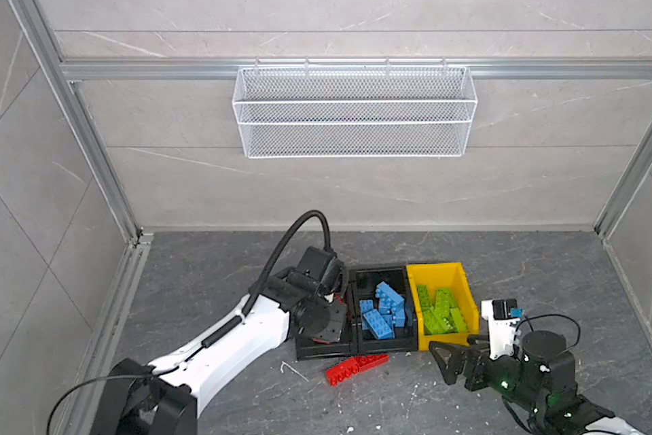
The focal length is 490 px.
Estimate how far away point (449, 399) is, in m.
0.947
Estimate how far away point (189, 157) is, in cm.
110.5
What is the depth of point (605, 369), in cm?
99.2
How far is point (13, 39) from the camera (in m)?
0.844
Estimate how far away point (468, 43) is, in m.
0.915
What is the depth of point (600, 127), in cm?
105.5
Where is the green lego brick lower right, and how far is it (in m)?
(458, 322), 1.019 m
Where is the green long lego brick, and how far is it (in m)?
(443, 299), 1.051 m
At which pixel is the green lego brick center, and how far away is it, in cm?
(437, 321), 103.4 cm
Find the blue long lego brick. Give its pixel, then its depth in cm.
(384, 332), 99.7 cm
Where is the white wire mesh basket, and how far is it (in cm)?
(278, 117), 90.3 cm
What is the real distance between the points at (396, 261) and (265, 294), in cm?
58.5
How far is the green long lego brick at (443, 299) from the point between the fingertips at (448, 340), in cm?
20.7
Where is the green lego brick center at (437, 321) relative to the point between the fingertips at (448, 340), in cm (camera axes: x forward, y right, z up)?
17.8, 1.3, 1.5
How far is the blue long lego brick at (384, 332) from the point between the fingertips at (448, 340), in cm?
17.4
